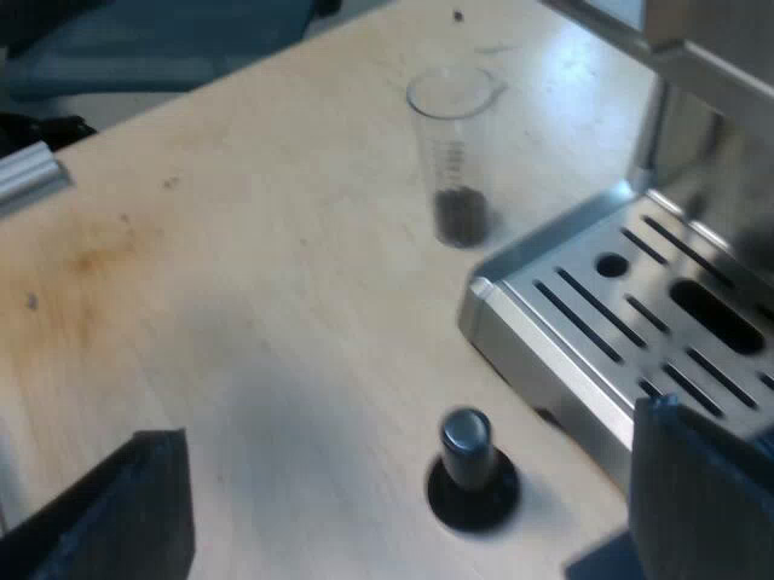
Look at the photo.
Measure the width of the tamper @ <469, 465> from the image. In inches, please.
About 1.8 inches.

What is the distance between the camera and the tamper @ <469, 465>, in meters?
0.351 meters.

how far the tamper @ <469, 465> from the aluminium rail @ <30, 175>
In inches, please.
About 17.5 inches, straight-line.

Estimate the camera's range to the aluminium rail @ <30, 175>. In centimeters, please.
The depth is 59.3 centimeters.

